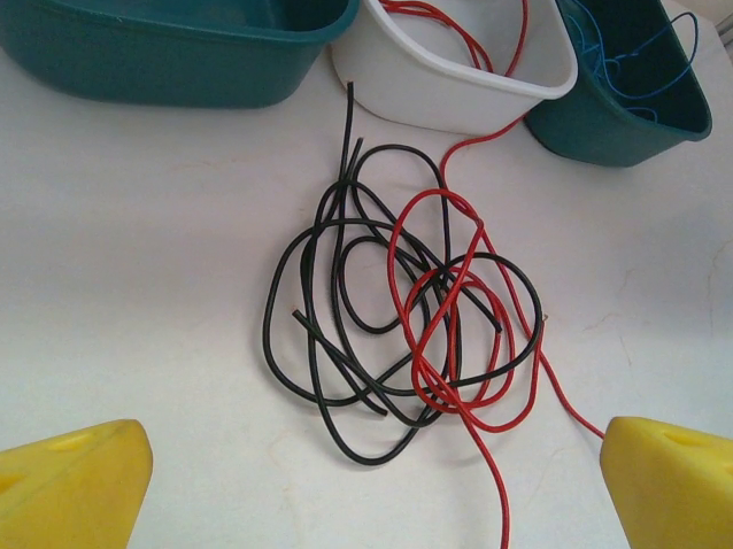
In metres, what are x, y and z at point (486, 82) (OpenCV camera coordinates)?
(0.066, -0.106, 0.246)

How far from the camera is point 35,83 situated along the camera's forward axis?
198 mm

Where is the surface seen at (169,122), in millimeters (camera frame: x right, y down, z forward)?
(-97, -75, 221)

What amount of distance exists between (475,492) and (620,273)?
0.217 m

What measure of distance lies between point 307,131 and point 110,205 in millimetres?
112

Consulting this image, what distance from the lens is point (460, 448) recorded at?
23.0 cm

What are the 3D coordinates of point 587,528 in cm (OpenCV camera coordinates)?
(12.2, 14.1, 24.7)

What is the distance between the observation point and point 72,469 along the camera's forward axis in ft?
0.236

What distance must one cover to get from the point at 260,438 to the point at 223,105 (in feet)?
0.532

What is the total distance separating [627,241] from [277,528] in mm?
337

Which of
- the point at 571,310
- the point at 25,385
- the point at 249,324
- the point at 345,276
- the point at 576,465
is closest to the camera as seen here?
the point at 25,385

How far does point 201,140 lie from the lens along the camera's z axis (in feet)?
0.738

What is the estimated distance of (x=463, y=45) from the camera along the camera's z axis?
35.4 centimetres

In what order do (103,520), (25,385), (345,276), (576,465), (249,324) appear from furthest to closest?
1. (576,465)
2. (345,276)
3. (249,324)
4. (25,385)
5. (103,520)

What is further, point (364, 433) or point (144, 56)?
point (364, 433)

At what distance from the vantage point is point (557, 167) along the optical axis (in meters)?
0.358

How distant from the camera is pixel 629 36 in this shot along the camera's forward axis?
1.390 feet

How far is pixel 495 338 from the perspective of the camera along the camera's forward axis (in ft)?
0.867

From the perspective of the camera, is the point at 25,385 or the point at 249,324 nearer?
the point at 25,385

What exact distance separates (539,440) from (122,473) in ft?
0.753

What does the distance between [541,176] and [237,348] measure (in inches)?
10.34

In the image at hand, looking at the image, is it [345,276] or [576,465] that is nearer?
[345,276]

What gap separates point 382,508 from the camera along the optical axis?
0.201 metres
